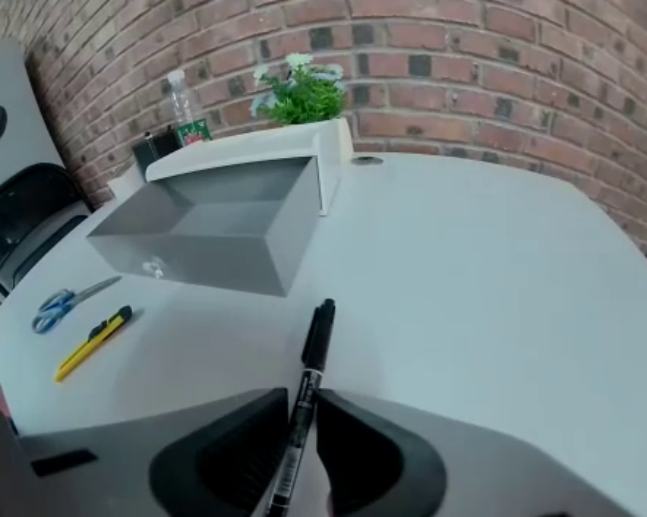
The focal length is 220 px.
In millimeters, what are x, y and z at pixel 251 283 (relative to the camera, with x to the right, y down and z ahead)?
(-52, 17, 152)

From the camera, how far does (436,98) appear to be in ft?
1.178

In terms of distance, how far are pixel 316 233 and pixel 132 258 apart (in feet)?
0.603

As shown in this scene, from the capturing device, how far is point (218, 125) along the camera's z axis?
1.501 feet

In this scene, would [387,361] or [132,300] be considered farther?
[132,300]

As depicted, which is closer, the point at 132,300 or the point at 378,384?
the point at 378,384

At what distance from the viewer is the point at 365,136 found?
43.7 cm

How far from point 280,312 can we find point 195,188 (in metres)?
0.226

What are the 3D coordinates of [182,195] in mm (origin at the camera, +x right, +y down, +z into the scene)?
(-198, -94, 277)

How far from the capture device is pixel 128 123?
0.457 metres

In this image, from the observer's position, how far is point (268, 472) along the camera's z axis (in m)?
0.071

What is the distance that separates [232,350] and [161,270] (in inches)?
4.38

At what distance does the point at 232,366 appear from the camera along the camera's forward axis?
11.7 centimetres

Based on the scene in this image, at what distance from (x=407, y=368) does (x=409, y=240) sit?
122mm

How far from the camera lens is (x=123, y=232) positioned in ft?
0.690

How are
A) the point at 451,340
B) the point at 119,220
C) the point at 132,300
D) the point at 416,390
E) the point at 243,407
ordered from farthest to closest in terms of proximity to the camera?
the point at 119,220 > the point at 132,300 > the point at 451,340 > the point at 416,390 > the point at 243,407

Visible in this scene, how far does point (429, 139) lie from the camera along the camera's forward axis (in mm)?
412
